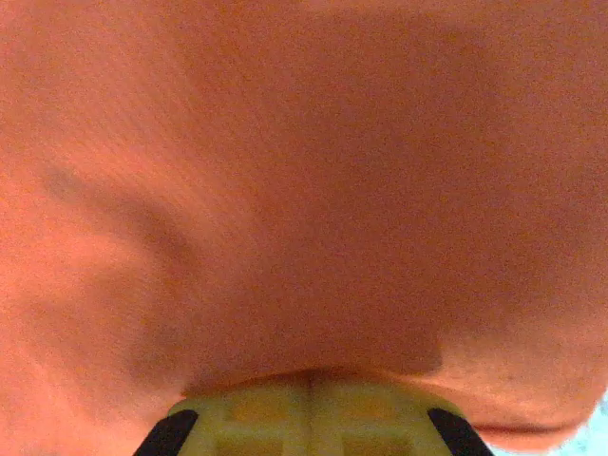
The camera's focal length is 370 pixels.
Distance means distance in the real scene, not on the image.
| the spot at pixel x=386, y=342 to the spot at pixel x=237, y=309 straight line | 0.031 meters |
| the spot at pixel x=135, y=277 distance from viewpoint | 0.070 meters |
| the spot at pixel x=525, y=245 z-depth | 0.071 meters |
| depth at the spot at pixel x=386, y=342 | 0.075 meters |
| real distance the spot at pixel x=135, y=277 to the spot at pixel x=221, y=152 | 0.029 meters |
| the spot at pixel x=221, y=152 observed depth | 0.064 meters |
